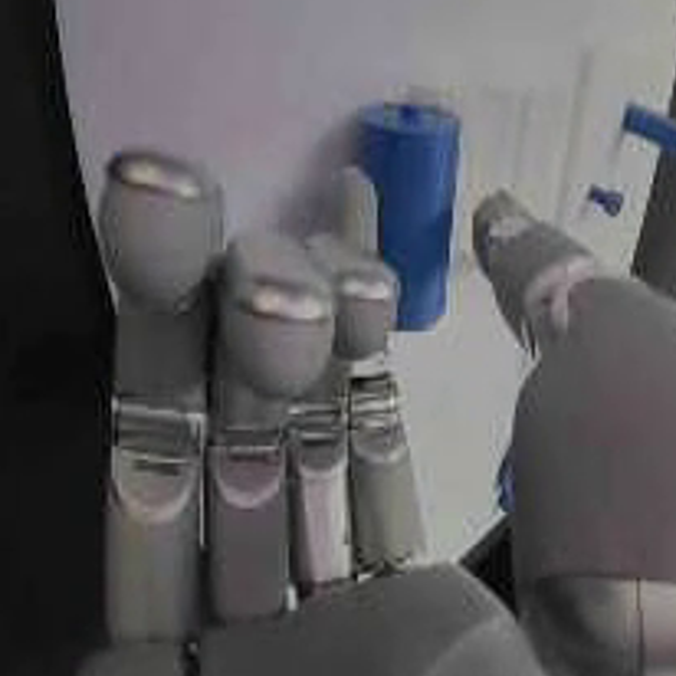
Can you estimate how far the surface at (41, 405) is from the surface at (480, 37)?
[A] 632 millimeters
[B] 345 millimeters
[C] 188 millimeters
C
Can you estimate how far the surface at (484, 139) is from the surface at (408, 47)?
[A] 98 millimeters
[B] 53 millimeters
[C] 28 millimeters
B
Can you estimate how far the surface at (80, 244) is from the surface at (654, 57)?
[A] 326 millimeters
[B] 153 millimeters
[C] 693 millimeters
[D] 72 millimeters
A
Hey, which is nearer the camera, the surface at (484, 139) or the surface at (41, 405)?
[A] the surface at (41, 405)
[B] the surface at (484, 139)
A
